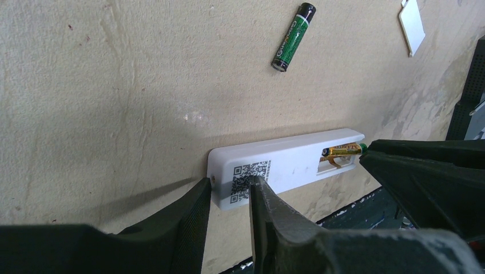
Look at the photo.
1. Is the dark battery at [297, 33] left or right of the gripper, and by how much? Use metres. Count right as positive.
+0.039
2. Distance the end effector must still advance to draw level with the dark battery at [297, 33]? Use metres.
0.067
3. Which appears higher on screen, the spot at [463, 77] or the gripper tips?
the spot at [463, 77]
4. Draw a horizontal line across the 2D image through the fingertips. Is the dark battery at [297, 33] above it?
yes
